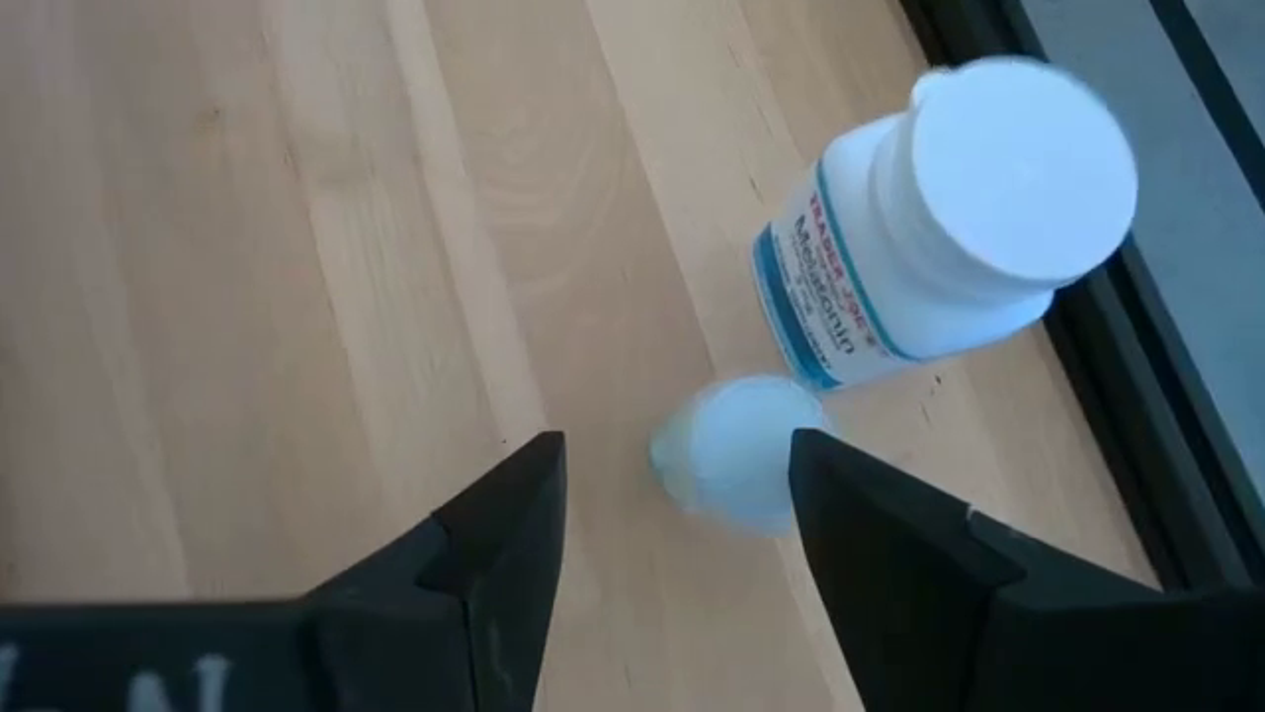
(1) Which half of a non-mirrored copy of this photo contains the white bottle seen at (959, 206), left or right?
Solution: right
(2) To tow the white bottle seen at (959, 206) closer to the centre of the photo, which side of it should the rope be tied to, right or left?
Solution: left
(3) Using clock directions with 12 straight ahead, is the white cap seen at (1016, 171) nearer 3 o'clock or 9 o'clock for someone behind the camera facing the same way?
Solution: 3 o'clock
